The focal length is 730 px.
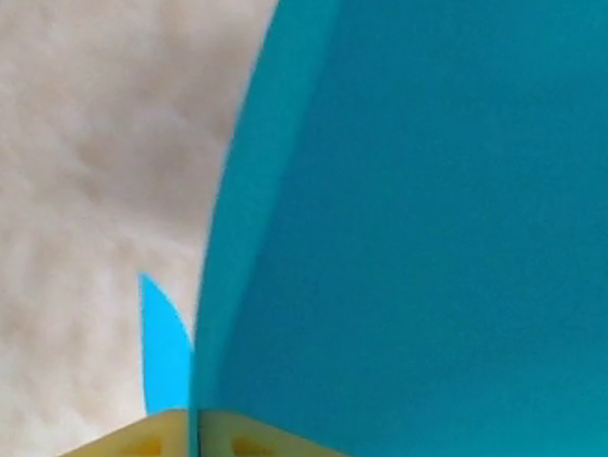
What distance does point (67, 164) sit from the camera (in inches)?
17.32

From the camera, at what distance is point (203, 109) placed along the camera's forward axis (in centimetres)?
35.5

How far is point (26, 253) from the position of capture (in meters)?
0.443

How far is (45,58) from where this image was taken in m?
0.515

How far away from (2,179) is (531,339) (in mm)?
423

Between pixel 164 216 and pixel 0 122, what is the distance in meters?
0.261

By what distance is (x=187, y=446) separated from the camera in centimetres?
8.0

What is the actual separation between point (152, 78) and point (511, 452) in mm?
286

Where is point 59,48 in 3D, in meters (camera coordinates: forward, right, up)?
(0.500, -0.176, 0.130)

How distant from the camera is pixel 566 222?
0.637ft

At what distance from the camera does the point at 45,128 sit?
18.88 inches

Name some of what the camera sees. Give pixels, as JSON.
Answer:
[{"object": "paper", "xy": [485, 187]}]

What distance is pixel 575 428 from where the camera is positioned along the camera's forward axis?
0.617 feet

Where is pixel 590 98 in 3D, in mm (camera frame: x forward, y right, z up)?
(199, 73, 34)
